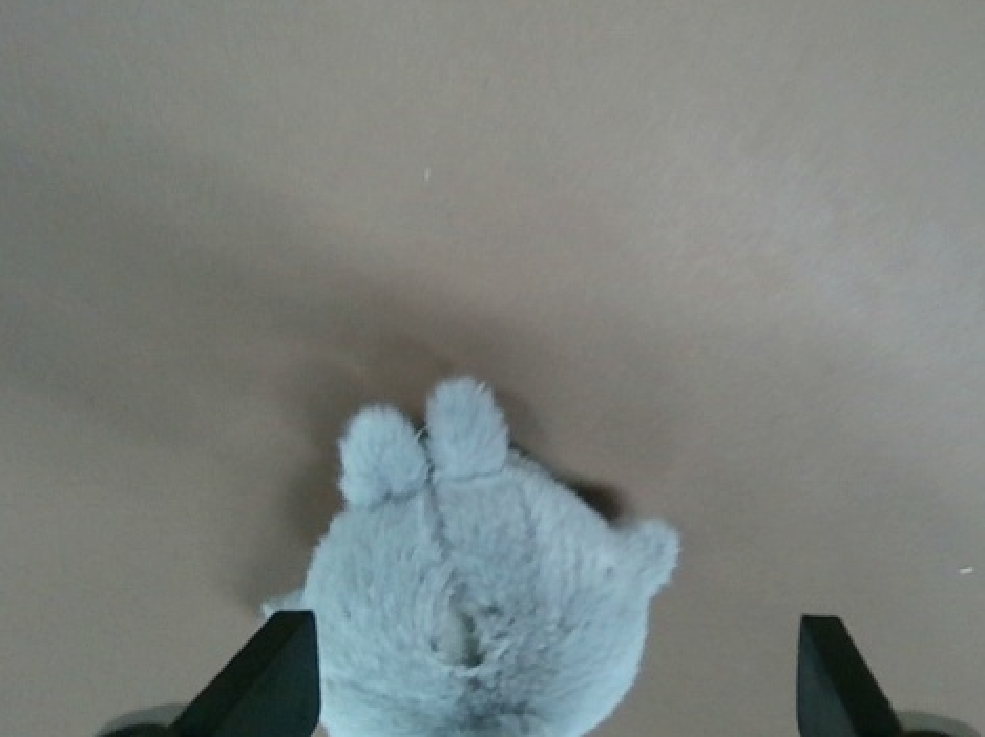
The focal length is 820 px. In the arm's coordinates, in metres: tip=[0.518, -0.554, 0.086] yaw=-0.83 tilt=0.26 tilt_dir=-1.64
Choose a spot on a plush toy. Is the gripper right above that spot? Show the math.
Plush toy: at (479, 601)
Going straight down, the gripper lands at: (543, 587)
Error right in the picture ~ -0.015 m
Error up in the picture ~ -0.001 m
Picture right, in the arm's axes = (cos(yaw), sin(yaw)) = (cos(-0.83), sin(-0.83)) = (0.675, -0.738)
Picture up, in the arm's axes = (-sin(yaw), cos(yaw)) = (0.738, 0.675)
Move = error right * picture right + error up * picture up = -0.015 * (0.675, -0.738) + (-0.001) * (0.738, 0.675) = (-0.011, 0.010) m
Target = tip + move = (0.518, -0.554) + (-0.011, 0.010) = (0.507, -0.544) m
Length of the move = sqrt((-0.011)**2 + 0.010**2) = 0.015 m
Lined up (within 0.02 m)? 0.015 < 0.02, so yes
